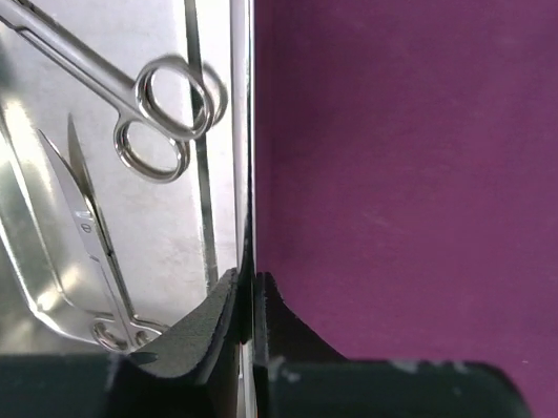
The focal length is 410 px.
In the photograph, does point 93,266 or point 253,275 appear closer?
point 253,275

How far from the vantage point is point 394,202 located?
0.193 meters

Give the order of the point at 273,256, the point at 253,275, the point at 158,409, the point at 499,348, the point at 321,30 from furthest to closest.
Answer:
1. the point at 499,348
2. the point at 273,256
3. the point at 321,30
4. the point at 253,275
5. the point at 158,409

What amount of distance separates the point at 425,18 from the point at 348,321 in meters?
0.155

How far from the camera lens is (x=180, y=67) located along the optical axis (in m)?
0.159

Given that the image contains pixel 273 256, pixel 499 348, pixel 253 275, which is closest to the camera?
pixel 253 275

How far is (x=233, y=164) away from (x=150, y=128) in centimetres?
3.8

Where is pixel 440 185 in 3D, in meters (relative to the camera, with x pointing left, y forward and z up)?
(-0.073, 0.188, 0.010)

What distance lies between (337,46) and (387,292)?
12.7cm

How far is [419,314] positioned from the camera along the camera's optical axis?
22.8 centimetres

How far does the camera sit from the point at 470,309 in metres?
0.225

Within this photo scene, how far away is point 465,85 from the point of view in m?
0.166

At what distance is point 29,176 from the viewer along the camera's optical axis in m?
0.190

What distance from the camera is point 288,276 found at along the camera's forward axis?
217 millimetres

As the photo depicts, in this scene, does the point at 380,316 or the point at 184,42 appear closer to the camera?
the point at 184,42

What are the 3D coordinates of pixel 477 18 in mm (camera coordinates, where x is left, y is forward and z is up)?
(-72, 154, 69)

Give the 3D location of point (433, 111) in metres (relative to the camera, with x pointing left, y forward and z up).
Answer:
(-0.063, 0.171, 0.039)

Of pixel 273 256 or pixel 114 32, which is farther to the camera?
pixel 273 256

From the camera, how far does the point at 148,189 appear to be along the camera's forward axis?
0.187m

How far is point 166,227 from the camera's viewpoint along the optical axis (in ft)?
0.643

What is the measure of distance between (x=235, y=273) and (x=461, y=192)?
11.4 cm

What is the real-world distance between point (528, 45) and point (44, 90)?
190 mm
